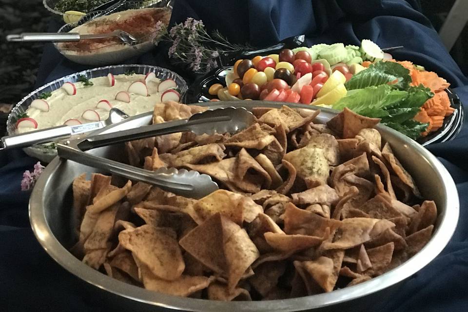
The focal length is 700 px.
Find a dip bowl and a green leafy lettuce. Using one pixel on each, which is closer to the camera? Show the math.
Dip bowl: at (73, 77), depth: about 113.2 cm
Green leafy lettuce: at (387, 97), depth: about 91.2 cm
Depths: 91.2 < 113.2
Answer: green leafy lettuce
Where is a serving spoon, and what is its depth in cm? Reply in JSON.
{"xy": [70, 37], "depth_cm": 114.5}
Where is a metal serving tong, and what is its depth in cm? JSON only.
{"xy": [162, 174], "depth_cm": 64.5}
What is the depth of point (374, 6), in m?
1.225
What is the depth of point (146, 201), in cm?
66.9
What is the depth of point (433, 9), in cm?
150.2
